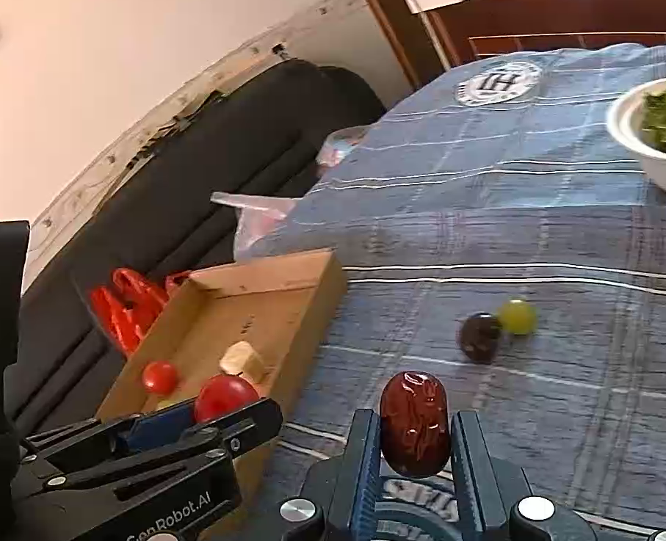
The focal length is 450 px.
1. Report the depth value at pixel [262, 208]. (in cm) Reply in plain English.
The camera sees pixel [262, 208] at a depth of 101.1 cm.
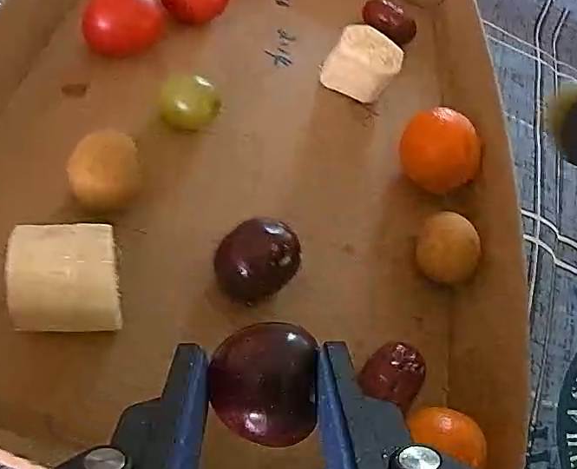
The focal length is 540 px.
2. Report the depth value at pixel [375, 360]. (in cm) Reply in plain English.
The camera sees pixel [375, 360] at a depth of 16.6 cm.
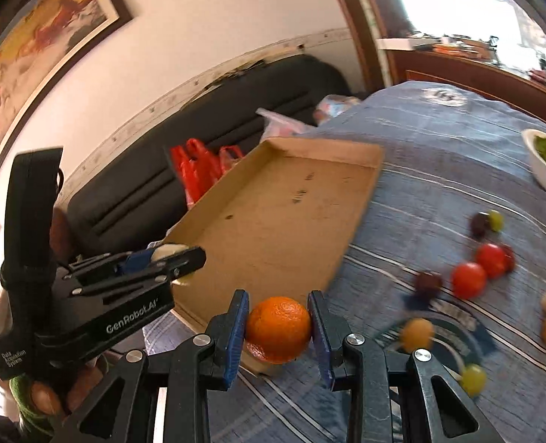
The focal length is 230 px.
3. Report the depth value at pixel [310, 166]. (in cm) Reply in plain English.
The camera sees pixel [310, 166] at a depth of 34.9 cm.
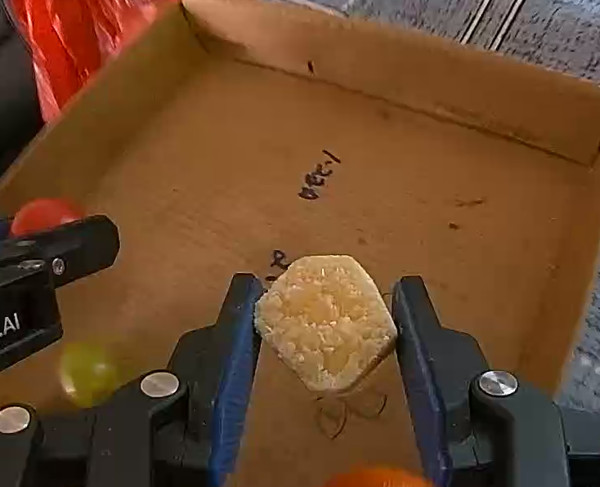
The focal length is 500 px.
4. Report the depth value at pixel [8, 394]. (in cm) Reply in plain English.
The camera sees pixel [8, 394] at a depth of 18.1 cm.
